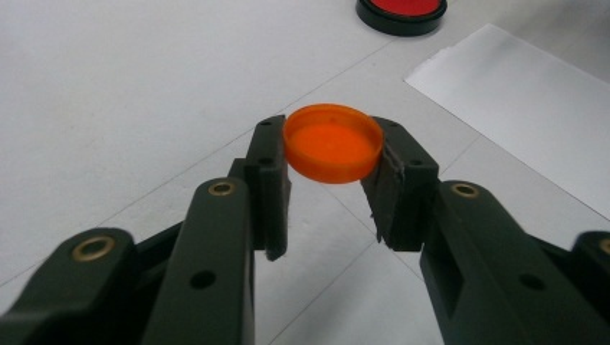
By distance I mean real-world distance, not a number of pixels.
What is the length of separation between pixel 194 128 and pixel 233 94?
1.36 inches

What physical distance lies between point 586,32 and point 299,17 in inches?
8.91

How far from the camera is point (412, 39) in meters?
0.233

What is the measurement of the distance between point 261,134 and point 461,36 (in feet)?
0.695

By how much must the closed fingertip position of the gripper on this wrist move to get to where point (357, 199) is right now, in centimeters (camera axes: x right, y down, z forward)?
(2.2, 1.8, 5.2)

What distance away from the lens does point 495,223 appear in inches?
2.66

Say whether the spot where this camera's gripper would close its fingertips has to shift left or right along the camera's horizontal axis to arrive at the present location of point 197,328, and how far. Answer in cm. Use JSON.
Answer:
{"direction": "left", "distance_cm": 2.1}

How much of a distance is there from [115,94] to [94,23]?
0.266ft

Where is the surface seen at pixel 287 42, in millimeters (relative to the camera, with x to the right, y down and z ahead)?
(-13, -94, 226)

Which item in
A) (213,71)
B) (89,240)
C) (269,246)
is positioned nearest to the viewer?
(89,240)

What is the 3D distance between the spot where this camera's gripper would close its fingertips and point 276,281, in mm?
62

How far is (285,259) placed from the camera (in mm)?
142

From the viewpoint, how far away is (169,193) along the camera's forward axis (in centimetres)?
15.7

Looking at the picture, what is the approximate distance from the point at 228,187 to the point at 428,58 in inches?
7.80

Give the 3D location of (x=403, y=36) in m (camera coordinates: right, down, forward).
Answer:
(0.074, -0.102, 0.233)

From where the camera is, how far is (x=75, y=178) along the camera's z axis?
0.523 feet

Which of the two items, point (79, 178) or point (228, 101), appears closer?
point (79, 178)

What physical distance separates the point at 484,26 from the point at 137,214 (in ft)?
0.910

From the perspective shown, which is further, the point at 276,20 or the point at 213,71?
the point at 276,20

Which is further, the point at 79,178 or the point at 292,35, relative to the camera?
the point at 292,35

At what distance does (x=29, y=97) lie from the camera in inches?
7.37

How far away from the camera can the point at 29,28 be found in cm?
22.2

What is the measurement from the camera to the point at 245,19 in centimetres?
23.8

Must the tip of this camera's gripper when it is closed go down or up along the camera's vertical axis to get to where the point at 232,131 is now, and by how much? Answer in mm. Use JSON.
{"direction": "up", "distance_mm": 19}

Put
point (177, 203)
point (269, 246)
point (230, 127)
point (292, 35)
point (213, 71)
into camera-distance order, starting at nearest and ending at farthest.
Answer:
point (269, 246) < point (177, 203) < point (230, 127) < point (213, 71) < point (292, 35)

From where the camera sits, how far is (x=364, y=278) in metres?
0.139

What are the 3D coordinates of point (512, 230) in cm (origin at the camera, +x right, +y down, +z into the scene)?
(4.4, 1.2, 6.5)
